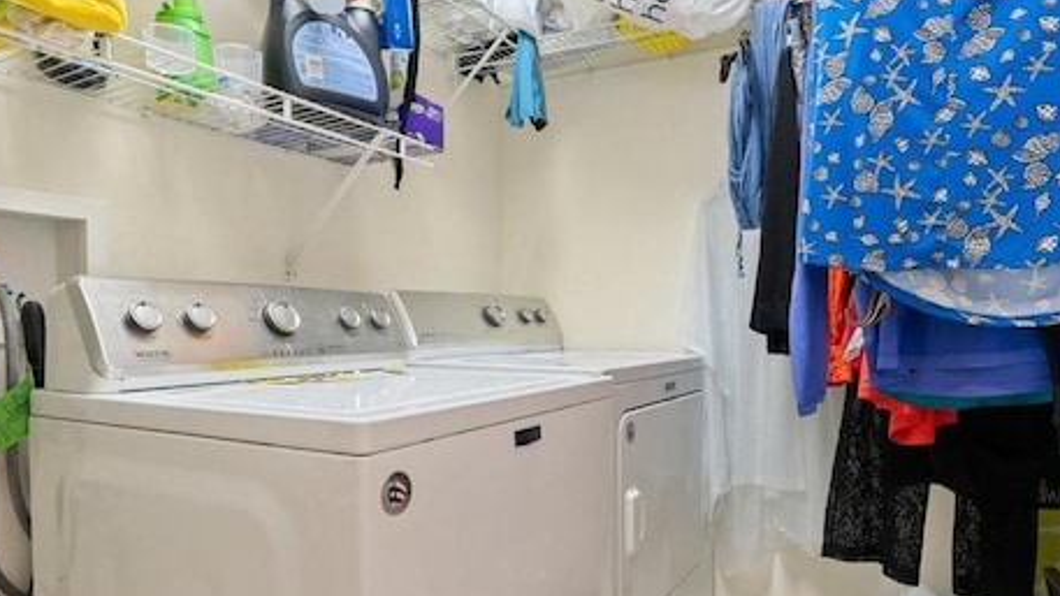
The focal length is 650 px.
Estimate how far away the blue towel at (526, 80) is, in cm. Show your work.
Edges: (531, 35), (520, 128)
Real size ~ 29.0 cm
Apparent size = sqrt((531 - 520)**2 + (128 - 35)**2) = 94 px
Distance = focal length * real size / apparent size = 650 * 29.0 / 94 = 200.5 cm
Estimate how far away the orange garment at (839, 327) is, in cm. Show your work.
Edges: (841, 268), (841, 386)
Real size ~ 26.1 cm
Apparent size = 386 - 268 = 118 px
Distance = focal length * real size / apparent size = 650 * 26.1 / 118 = 143.8 cm
